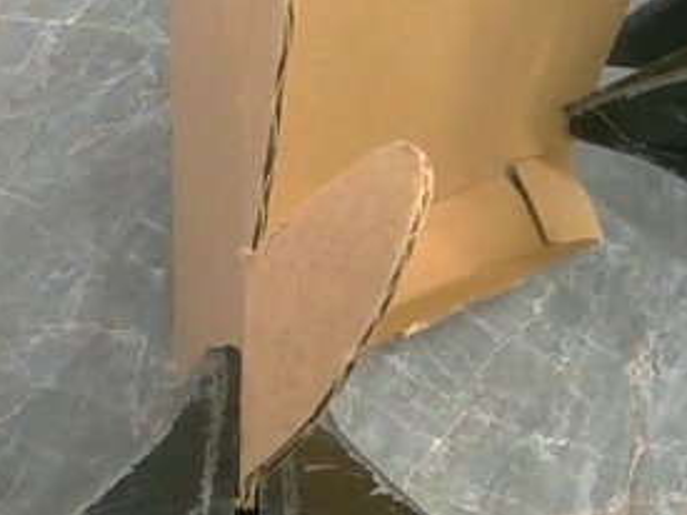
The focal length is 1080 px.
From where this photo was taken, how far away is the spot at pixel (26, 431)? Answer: 0.323 metres.
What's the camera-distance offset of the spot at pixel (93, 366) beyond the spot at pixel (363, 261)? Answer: 0.238 metres.
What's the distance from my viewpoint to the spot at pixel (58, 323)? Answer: 0.345 metres.
